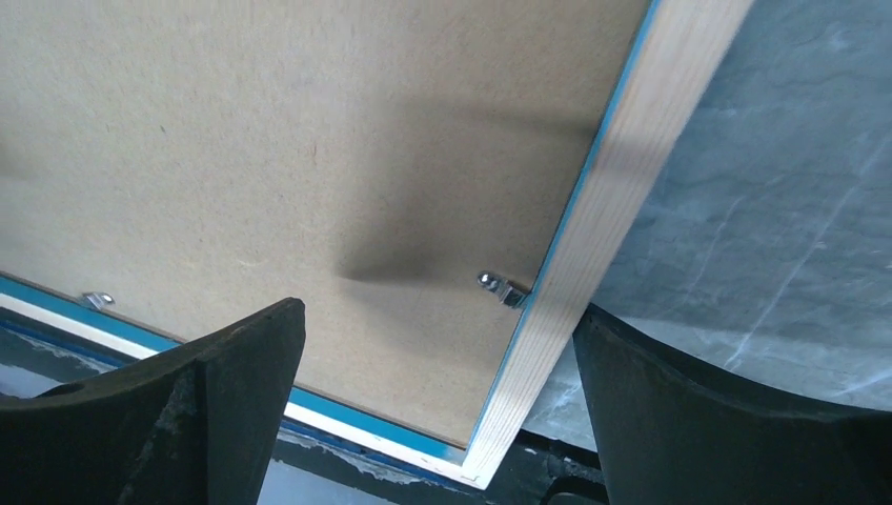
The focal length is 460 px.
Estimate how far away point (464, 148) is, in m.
0.12
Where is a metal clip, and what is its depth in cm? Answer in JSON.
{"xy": [512, 294], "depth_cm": 14.8}
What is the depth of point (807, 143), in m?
0.10
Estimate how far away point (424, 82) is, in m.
0.12
